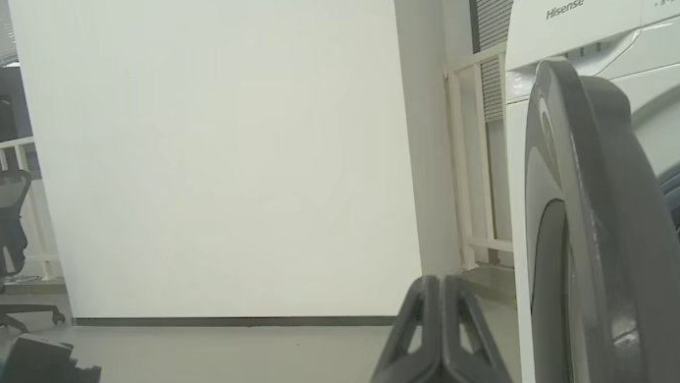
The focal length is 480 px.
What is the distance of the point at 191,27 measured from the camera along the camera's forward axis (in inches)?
84.53

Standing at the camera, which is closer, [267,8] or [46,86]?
[267,8]

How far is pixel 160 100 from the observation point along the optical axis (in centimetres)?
226.8

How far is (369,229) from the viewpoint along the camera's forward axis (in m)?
1.902

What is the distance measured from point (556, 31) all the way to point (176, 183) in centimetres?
202.0

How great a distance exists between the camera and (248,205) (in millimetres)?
2153

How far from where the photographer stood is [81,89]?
2398mm

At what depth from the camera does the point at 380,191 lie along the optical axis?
185.5cm

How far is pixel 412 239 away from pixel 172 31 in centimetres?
135.2

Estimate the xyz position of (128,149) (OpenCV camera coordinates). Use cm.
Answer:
(-95.7, -18.2, 236.1)

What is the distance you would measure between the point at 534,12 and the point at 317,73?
147.0 cm

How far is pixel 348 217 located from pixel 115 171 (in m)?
1.153

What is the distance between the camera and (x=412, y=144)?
5.781ft

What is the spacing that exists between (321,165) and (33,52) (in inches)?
55.17

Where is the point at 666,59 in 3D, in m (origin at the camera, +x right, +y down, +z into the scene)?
(0.277, -0.115, 0.375)

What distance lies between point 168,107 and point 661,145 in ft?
7.062

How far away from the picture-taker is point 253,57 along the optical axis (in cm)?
205.3

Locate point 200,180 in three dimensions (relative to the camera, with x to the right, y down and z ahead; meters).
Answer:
(-0.608, -0.042, 2.228)

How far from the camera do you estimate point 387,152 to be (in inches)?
72.22
